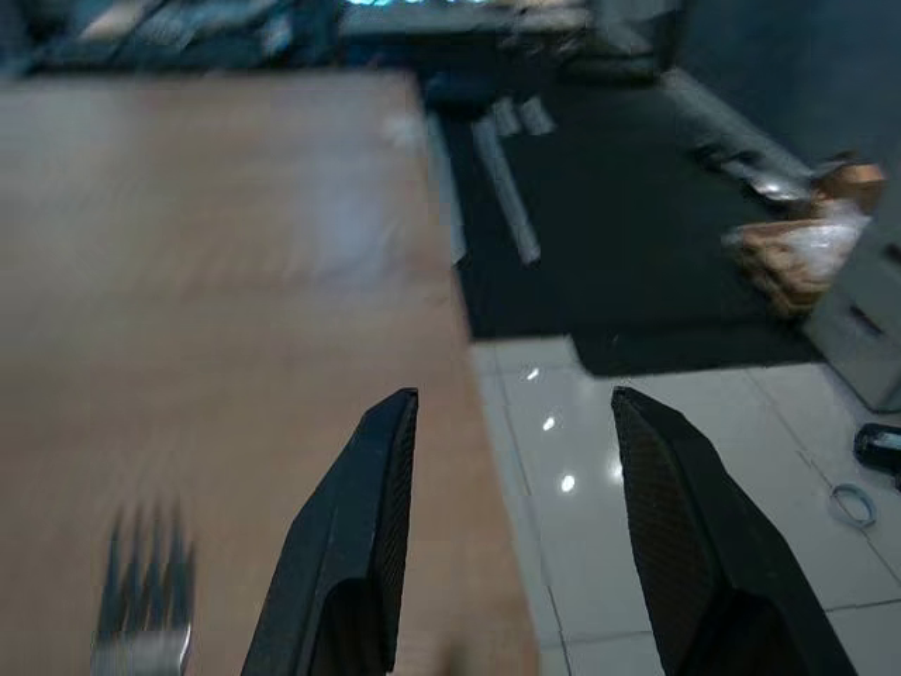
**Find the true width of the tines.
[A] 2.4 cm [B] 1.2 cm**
A

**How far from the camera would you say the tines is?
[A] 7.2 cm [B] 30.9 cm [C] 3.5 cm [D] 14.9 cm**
D

